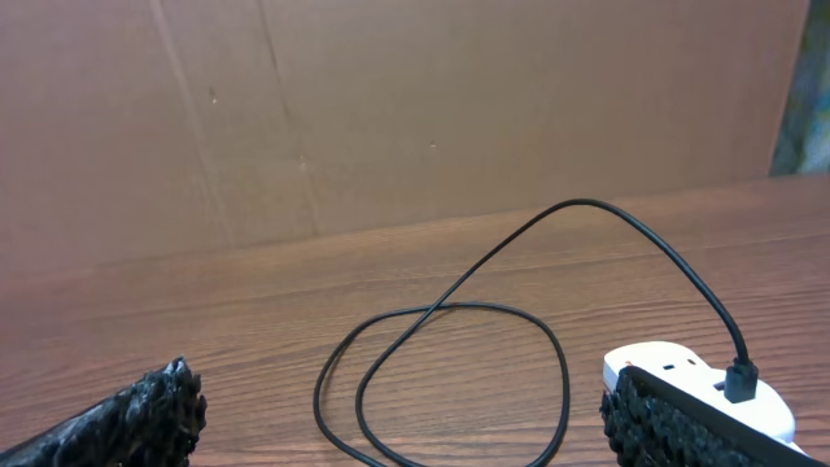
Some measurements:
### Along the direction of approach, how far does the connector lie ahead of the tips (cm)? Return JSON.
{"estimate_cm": 9.5}

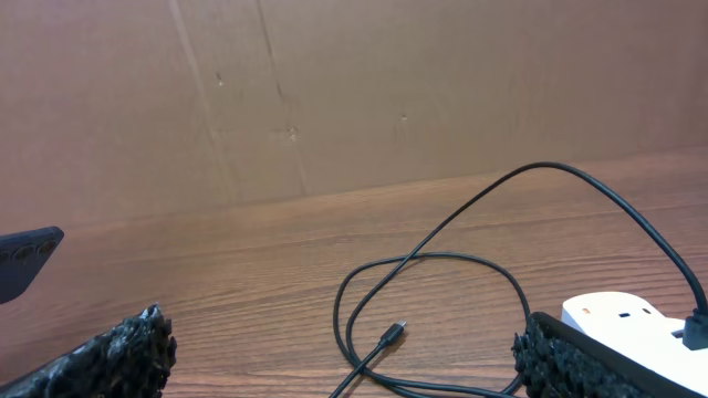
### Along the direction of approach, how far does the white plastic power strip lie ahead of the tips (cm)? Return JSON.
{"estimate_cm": 14.0}

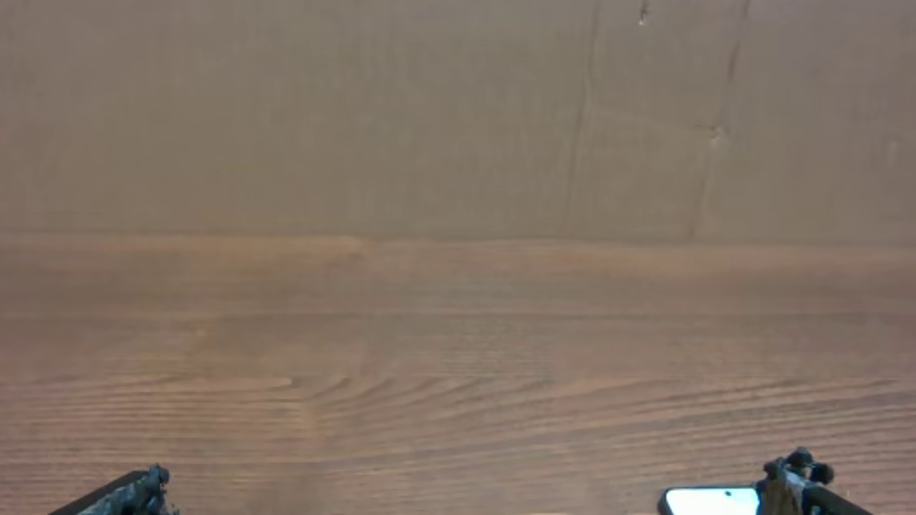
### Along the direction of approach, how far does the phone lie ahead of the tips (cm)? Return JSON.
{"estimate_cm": 15.1}

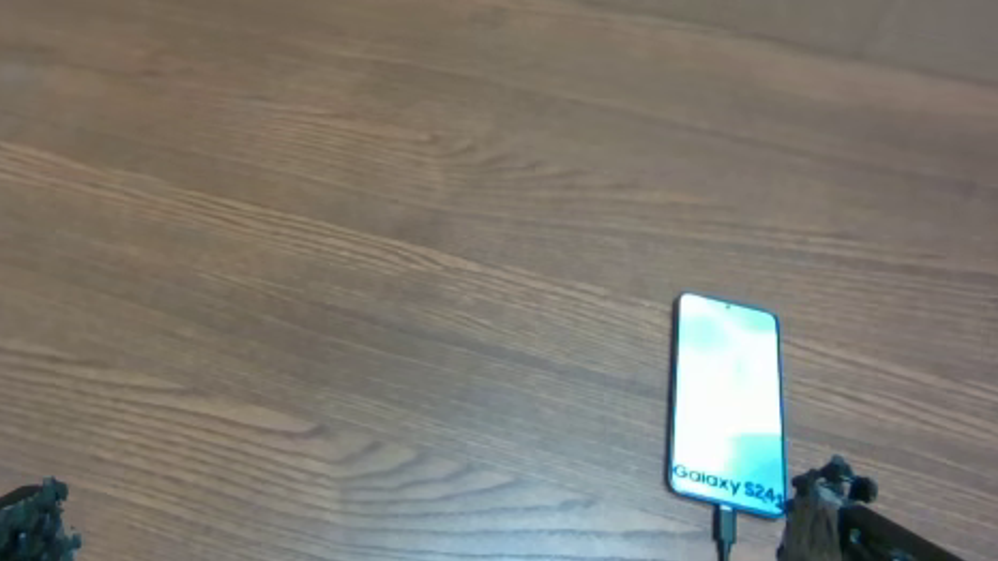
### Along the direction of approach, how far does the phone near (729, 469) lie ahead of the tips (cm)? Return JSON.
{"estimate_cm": 28.3}

